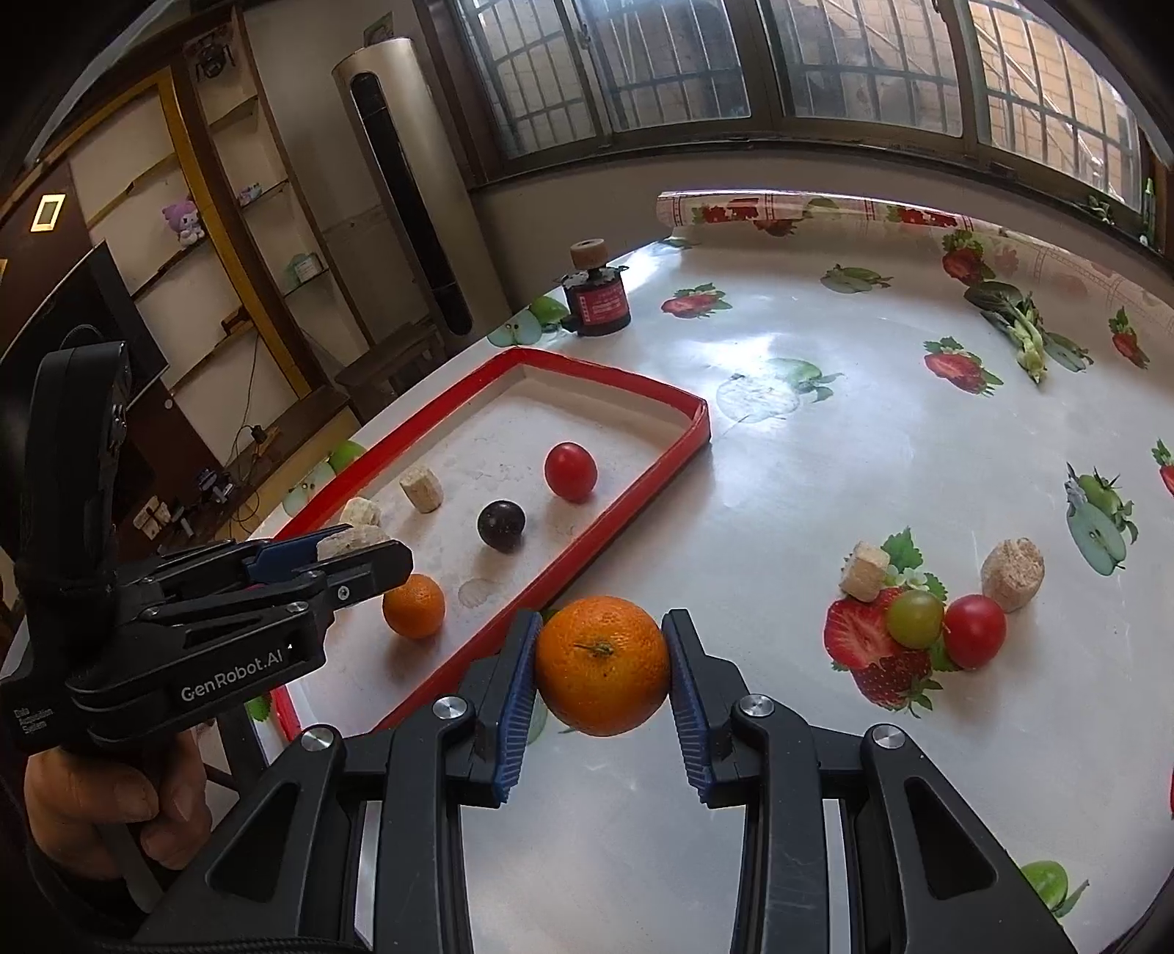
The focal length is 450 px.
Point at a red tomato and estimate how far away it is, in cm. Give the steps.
Position in the image: (572, 475)
Edges: (546, 459), (595, 483)
Span in the image = √((595 - 546)² + (483 - 459)²) = 55 px
True span ≈ 3.1 cm
Depth = focal length · true span / span in the image = 450 · 3.1 / 55 = 25.4 cm
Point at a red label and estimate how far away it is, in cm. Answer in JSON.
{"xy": [601, 306], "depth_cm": 39.7}
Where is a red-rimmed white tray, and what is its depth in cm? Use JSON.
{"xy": [486, 435], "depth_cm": 34.0}
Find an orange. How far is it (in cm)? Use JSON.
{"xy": [601, 660], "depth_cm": 9.7}
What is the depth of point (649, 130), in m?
1.193
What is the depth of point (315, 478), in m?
0.341
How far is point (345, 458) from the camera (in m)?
0.351
